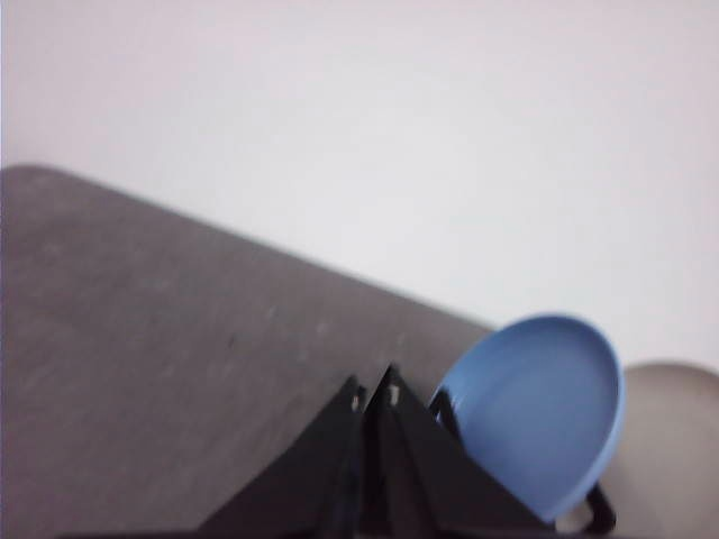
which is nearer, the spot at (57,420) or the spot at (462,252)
The spot at (57,420).

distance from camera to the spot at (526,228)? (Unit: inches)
30in.

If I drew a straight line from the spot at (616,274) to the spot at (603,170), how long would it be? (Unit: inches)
7in.

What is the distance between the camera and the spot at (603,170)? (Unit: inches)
29in.

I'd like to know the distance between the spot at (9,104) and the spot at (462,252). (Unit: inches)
26in.

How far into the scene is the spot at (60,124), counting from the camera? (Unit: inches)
28in.

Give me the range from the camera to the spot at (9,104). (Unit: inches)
27in.

